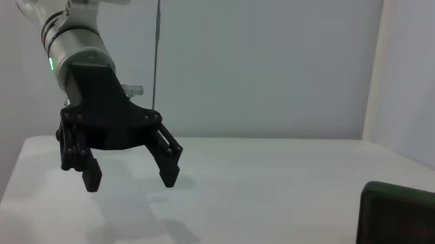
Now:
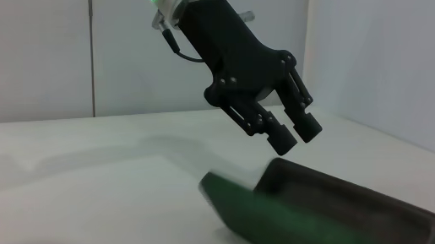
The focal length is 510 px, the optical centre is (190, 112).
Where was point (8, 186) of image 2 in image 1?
[67, 200]
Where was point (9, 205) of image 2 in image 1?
[68, 219]
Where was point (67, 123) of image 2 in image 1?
hidden
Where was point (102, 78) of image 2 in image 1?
[162, 99]
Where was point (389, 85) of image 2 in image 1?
out of view
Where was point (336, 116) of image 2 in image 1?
[399, 156]
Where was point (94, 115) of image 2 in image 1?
hidden
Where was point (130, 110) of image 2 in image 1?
[186, 132]
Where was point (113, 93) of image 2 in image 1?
[171, 114]
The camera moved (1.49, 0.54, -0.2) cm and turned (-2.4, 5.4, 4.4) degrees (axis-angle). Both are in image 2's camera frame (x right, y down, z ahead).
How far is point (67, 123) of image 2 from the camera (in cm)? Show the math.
Same point in image 1: hidden, so can't triangulate
Estimated depth ~ 80.0 cm
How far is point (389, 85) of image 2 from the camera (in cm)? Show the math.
Same point in image 1: out of view, so can't triangulate
Estimated depth ~ 77.5 cm
